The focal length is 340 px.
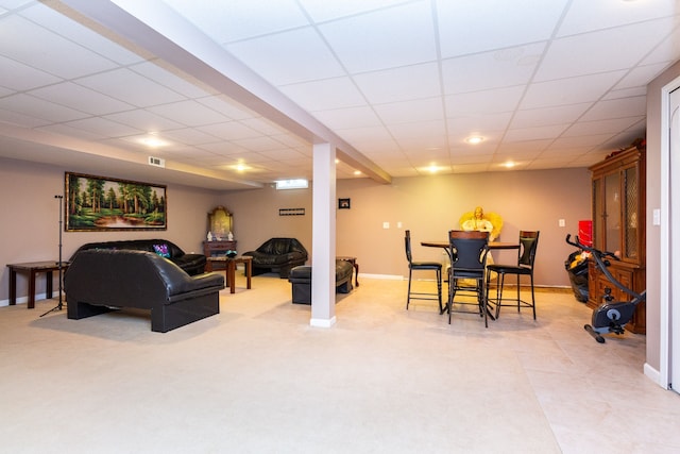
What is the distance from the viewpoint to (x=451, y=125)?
3.78 meters

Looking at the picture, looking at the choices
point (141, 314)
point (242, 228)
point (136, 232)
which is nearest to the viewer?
point (141, 314)

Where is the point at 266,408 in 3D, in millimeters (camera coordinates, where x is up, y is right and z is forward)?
(-1144, -465, 2117)

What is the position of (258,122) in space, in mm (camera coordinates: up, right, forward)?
(1147, -896, 3705)

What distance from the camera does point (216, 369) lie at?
8.82ft

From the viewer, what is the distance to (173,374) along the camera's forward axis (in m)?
2.59

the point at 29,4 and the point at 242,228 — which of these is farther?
the point at 242,228

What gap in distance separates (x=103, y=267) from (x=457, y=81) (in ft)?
13.7

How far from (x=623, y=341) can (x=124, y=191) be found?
26.2ft

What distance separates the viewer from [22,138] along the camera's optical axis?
3.82 m

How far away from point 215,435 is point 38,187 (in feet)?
18.2

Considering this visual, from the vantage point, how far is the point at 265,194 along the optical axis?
876 cm

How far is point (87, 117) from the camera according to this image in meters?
3.51

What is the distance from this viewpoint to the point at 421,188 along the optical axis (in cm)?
725

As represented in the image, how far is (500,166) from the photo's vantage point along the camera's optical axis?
6180 mm

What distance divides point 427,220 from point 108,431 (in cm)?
633

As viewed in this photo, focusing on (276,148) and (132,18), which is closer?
(132,18)

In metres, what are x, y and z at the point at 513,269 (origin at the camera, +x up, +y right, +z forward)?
(-0.53, 2.16, 4.19)

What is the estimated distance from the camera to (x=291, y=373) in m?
2.61

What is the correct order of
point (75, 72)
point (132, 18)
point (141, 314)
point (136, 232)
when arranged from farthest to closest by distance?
point (136, 232) > point (141, 314) > point (75, 72) > point (132, 18)

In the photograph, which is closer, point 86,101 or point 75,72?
point 75,72

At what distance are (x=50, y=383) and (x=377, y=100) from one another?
3399 mm

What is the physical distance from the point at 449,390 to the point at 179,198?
734 cm
